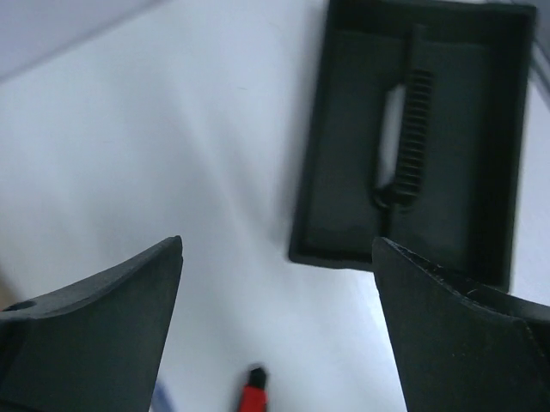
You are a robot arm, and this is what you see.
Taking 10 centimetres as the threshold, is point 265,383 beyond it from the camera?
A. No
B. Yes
B
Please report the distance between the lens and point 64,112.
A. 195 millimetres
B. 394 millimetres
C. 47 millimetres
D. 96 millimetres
B
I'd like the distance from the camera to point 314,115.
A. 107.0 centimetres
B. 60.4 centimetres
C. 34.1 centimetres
C
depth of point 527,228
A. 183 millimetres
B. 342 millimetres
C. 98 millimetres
B
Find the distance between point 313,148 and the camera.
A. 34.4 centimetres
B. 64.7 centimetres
A
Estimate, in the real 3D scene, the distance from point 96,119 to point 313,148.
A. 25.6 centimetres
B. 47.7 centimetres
A
